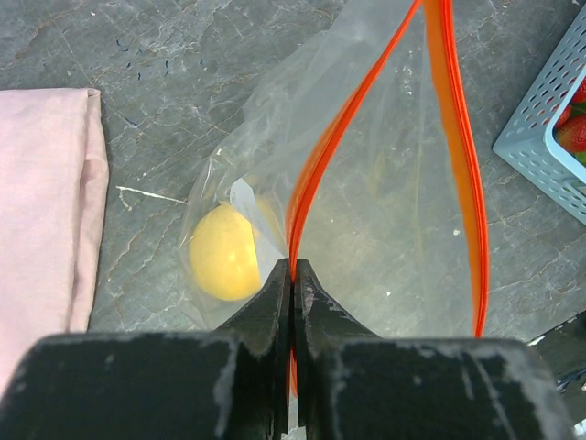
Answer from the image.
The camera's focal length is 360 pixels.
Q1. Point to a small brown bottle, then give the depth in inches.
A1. not in view

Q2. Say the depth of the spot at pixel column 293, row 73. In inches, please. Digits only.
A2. 14

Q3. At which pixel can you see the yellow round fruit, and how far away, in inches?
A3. column 224, row 252, 11 inches

